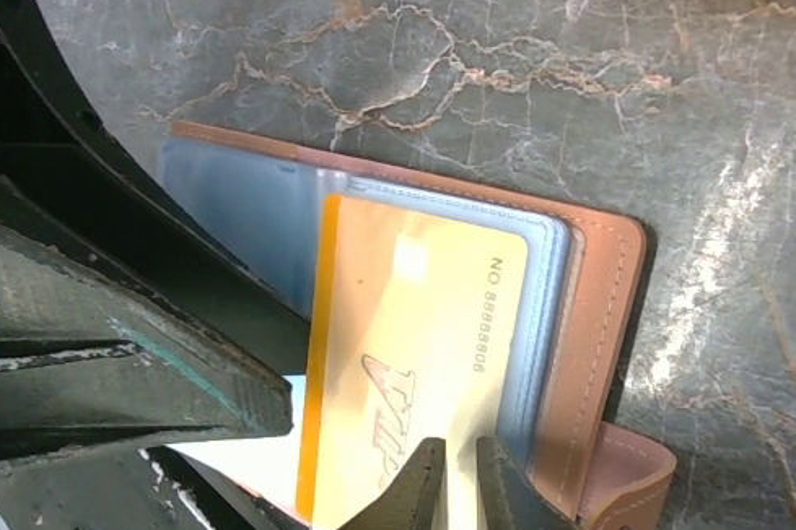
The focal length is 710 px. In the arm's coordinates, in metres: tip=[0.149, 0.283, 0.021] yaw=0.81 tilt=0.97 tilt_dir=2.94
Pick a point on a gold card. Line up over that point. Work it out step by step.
Gold card: pixel (422, 272)
Going straight down, the gripper lands at: (501, 441)
Gap right in the picture ~ -0.013 m
Gap up in the picture ~ 0.038 m
Picture right, in the arm's axes = (cos(yaw), sin(yaw)) = (cos(0.81), sin(0.81)) = (0.689, 0.724)
Picture up, in the arm's axes = (-sin(yaw), cos(yaw)) = (-0.724, 0.689)
Move = gap right * picture right + gap up * picture up = -0.013 * (0.689, 0.724) + 0.038 * (-0.724, 0.689) = (-0.036, 0.017) m
New position = tip + move = (0.149, 0.283) + (-0.036, 0.017) = (0.113, 0.300) m
Distance to move = sqrt((-0.036)**2 + 0.017**2) = 0.040 m
Already lined up (within 0.02 m)? 0.040 >= 0.02, so no
